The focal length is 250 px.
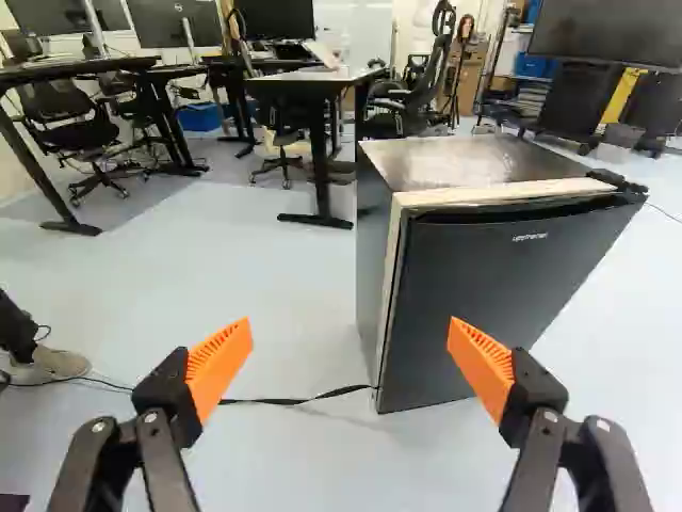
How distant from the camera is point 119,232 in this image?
1812 millimetres

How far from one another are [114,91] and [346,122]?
2.91 meters

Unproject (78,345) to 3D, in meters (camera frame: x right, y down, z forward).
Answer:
(-1.222, 0.346, 1.101)

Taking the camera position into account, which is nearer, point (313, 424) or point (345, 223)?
point (313, 424)

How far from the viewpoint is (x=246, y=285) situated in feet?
4.51

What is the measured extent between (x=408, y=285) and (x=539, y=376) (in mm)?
369

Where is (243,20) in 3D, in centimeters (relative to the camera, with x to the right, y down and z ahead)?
(-84.4, -191.7, 192.3)

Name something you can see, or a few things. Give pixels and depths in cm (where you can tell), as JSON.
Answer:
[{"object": "black cable", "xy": [298, 401]}, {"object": "pale strip", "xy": [388, 286], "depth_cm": 55.9}, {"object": "dark hinge", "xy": [617, 182], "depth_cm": 47.3}, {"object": "fridge door", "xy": [490, 298], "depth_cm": 55.8}]

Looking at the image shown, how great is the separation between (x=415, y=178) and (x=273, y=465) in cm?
91.0

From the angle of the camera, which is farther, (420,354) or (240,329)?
(420,354)

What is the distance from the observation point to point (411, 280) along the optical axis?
0.48m

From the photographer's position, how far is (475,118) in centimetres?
446.8

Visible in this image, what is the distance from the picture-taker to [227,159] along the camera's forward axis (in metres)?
3.01

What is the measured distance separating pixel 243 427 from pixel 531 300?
95.2 centimetres

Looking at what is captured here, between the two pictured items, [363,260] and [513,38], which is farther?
[513,38]

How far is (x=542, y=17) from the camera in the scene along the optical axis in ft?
9.98

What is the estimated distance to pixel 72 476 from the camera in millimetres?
79

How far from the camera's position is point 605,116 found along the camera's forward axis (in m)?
3.24
